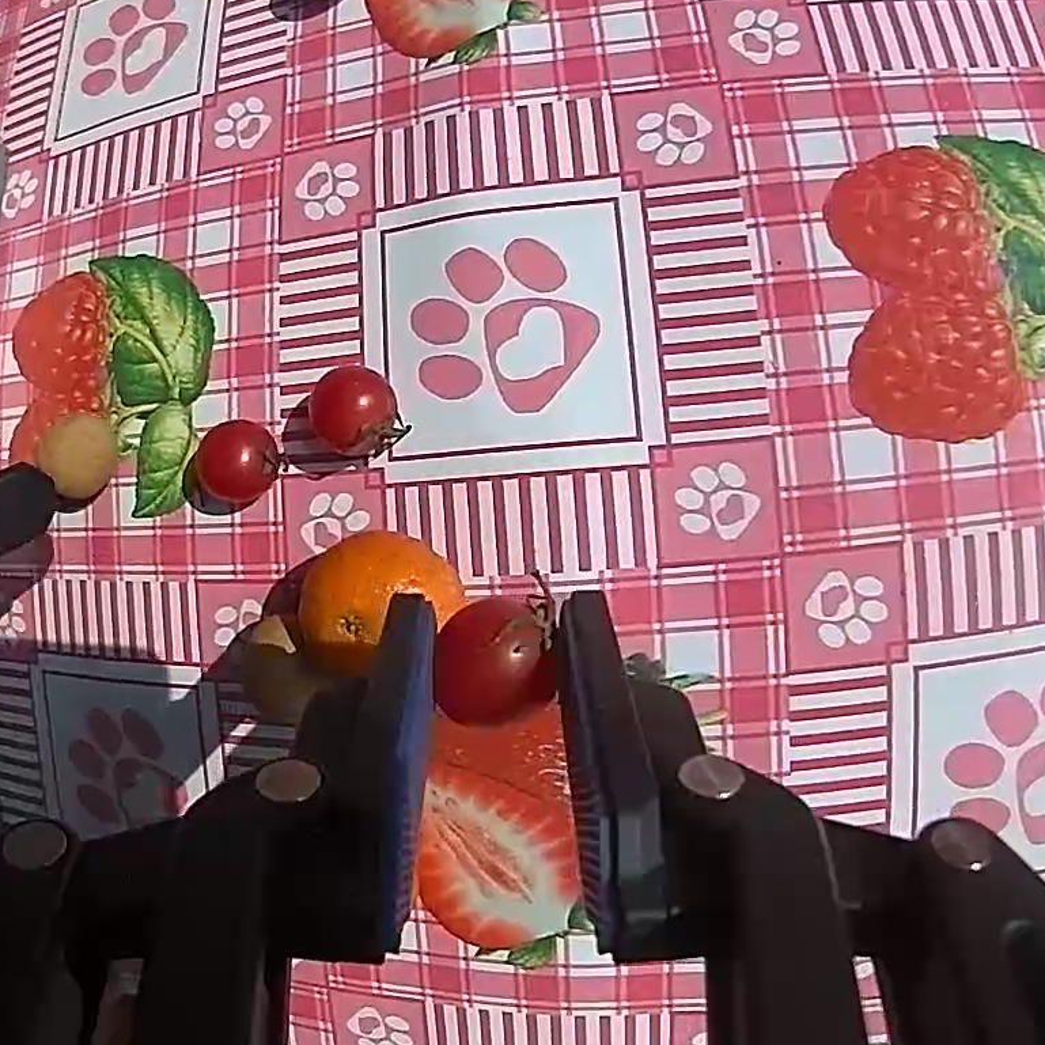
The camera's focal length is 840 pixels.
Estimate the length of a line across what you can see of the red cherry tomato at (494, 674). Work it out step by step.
True size ≈ 1.9 cm
Edge pixels: (494, 595), (494, 724)
Apparent size = 724 - 595 = 129 px
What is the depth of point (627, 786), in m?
0.074
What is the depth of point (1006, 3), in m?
0.190
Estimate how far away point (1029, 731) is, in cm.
16.7
